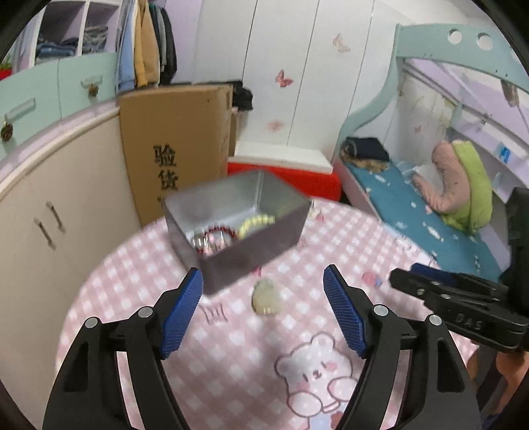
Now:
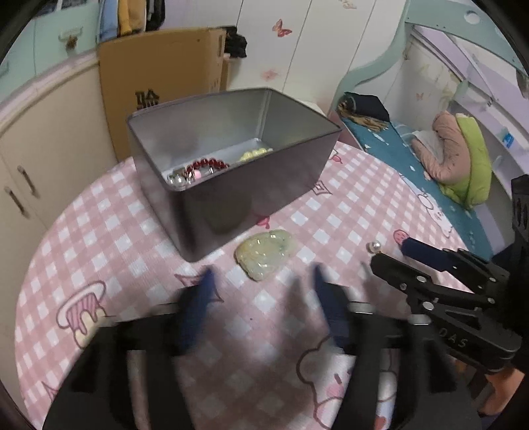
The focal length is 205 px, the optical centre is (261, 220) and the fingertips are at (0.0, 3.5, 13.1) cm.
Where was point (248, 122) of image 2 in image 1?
[248, 195]
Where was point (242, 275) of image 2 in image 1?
[241, 305]
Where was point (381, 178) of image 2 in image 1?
[358, 229]
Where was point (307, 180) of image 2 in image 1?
[291, 239]
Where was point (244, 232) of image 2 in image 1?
[243, 277]
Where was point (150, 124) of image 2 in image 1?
[178, 203]
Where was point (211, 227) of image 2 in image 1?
[221, 275]
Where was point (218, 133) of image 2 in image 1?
[226, 204]
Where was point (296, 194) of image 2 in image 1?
[282, 250]
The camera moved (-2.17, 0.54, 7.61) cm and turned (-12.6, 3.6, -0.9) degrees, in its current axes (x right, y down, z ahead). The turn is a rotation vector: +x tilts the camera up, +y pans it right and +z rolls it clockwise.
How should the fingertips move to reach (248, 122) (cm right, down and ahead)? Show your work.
In image 1: (248, 195)
Lens distortion: too large to triangulate
Depth by eye ≈ 20.2 cm
Right of the camera ≈ -1.4 cm
Down from the camera ≈ -10.5 cm
From the fingertips = (right, down, depth) − fingertips = (-1.4, -10.5, 20.2) − (0.0, 3.5, 13.1) = (-1.4, -14.0, 7.1) cm
Is that point where the fingertips would close? no
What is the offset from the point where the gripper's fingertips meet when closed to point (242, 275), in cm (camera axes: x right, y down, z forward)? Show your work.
In image 1: (241, 305)
Lens distortion: too large to triangulate
Depth by eye ≈ 13.3 cm
Right of the camera = (x − centre x) × depth / focal length = (242 − 261) × 13.3 / 205 = -1.2 cm
Down from the camera = (y − centre y) × depth / focal length = (275 − 220) × 13.3 / 205 = 3.6 cm
From the fingertips = (right, down, depth) − fingertips = (-1.2, 3.6, 13.3) − (0.0, 3.5, 13.1) = (-1.2, 0.1, 0.2) cm
Is that point where the fingertips would close? yes
